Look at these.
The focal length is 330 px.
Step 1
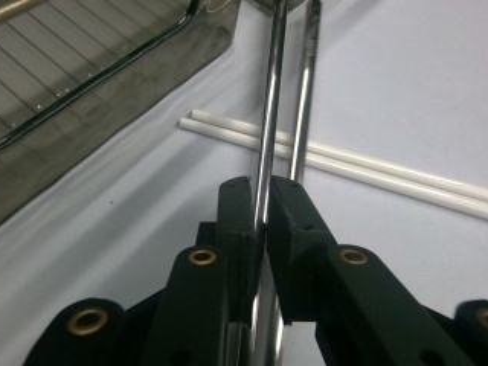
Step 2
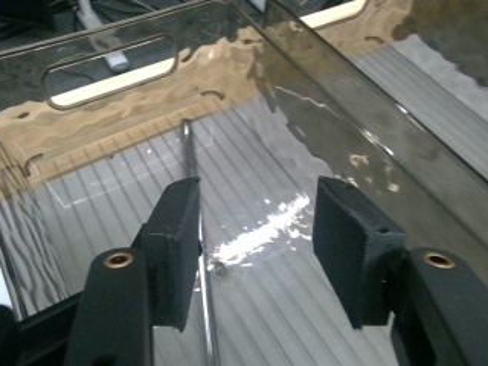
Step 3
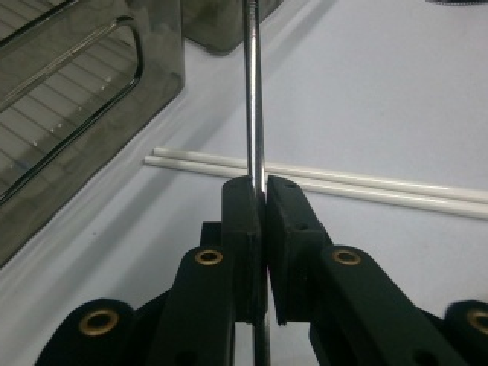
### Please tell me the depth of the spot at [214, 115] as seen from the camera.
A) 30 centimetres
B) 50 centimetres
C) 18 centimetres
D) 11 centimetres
C) 18 centimetres

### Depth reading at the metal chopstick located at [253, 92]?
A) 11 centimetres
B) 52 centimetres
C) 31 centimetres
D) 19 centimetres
A) 11 centimetres

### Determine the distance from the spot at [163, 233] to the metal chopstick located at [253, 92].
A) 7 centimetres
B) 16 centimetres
A) 7 centimetres

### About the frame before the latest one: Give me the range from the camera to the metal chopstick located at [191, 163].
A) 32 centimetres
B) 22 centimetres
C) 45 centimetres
B) 22 centimetres

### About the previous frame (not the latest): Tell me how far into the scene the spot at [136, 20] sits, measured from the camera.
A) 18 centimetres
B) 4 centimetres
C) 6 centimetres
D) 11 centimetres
A) 18 centimetres

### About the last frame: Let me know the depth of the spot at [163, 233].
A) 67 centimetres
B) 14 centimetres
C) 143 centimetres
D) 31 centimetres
B) 14 centimetres

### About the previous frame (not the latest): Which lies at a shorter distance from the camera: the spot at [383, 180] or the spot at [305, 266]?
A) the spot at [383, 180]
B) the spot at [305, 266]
A) the spot at [383, 180]

